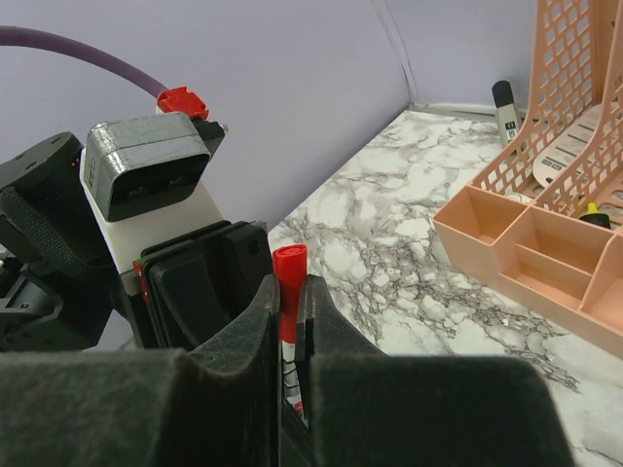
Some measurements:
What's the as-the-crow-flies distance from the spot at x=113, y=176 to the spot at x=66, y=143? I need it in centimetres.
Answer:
That's roughly 9.6cm.
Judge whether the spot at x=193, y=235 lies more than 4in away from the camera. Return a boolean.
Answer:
true
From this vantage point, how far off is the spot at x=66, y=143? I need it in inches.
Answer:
The depth is 8.1in.
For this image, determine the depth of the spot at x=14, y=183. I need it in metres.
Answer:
About 0.193m from the camera.
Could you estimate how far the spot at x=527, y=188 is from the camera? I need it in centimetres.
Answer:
Maybe 50.6cm.
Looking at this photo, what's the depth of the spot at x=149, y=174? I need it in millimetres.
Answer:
Approximately 149mm.
